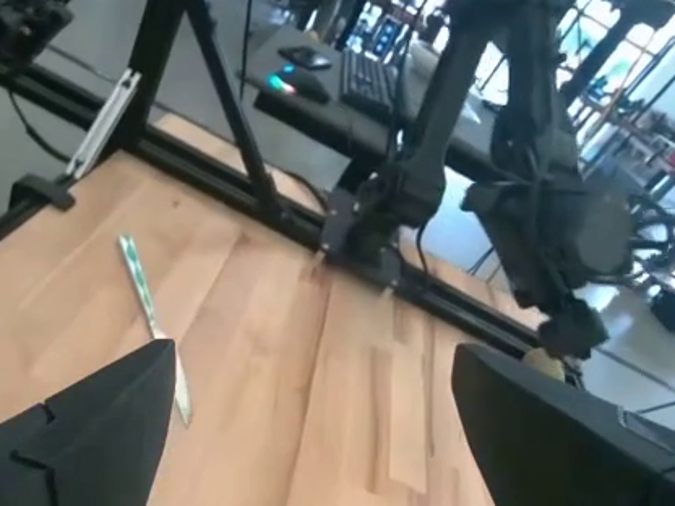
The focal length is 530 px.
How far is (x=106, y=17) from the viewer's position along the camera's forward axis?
11.497 feet

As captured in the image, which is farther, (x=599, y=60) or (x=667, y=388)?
(x=667, y=388)

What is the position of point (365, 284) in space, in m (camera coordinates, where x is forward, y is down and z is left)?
(0.743, 0.045, -0.037)

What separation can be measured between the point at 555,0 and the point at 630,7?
0.840 m

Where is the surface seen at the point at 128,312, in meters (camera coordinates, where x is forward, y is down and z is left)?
(0.484, 0.057, 0.201)

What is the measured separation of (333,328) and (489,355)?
0.537m

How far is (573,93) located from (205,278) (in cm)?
117.8

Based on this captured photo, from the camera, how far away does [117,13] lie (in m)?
3.664

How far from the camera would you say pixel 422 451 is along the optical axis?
54.8 cm

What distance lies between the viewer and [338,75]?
4.125 feet

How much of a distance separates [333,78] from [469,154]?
37.5 cm

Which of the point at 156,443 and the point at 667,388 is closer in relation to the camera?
the point at 156,443

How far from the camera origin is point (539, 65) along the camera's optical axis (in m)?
0.556

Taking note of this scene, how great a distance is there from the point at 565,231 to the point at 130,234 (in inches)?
16.91

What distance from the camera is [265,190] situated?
716 mm

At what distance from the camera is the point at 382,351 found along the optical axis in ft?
2.118

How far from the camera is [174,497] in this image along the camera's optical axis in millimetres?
371

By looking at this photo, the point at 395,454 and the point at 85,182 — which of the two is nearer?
the point at 395,454

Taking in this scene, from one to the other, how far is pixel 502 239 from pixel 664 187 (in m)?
4.593

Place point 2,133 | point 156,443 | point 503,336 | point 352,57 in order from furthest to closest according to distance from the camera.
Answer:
point 2,133, point 352,57, point 503,336, point 156,443

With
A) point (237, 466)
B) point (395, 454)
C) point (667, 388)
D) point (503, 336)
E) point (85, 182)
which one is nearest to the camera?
point (237, 466)

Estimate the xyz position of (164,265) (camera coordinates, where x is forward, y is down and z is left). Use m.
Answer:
(0.561, 0.013, 0.191)

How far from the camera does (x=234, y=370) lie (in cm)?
49.8
